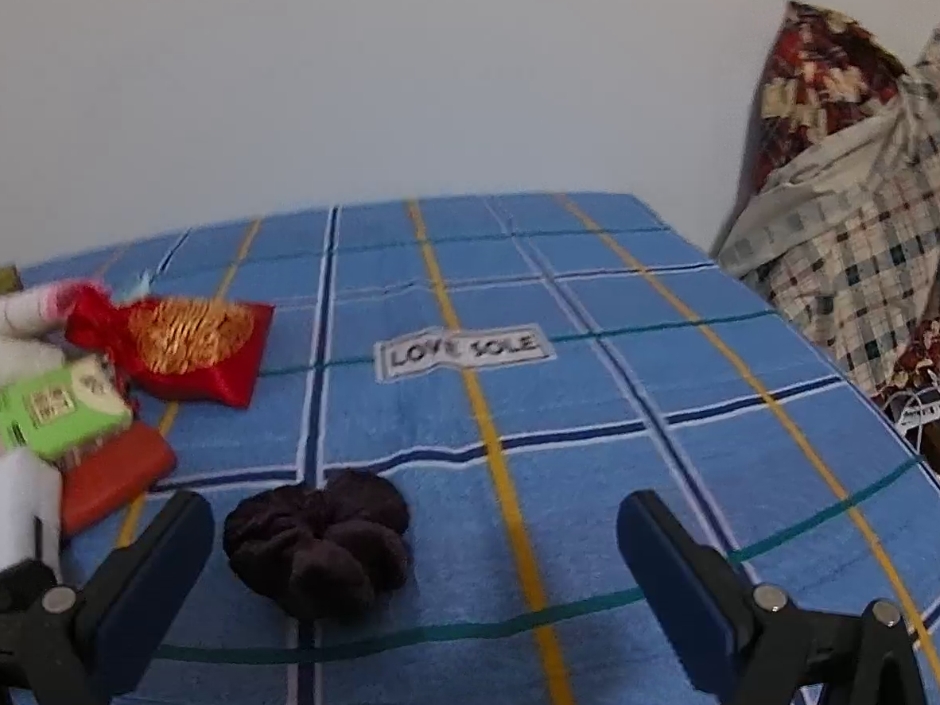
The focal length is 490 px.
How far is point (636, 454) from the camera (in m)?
0.195
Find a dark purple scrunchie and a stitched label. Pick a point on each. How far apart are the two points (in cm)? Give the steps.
Dark purple scrunchie: pixel (320, 544), depth: about 13.4 cm
Stitched label: pixel (465, 350), depth: about 26.6 cm
Difference across the image: about 8.1 cm
Depth difference = 26.6 - 13.4 = 13.2 cm
Straight-line distance = sqrt(difference across the image^2 + depth difference^2) = sqrt(8.1^2 + 13.2^2) = 15.5 cm
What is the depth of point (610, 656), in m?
0.126
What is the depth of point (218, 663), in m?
0.128
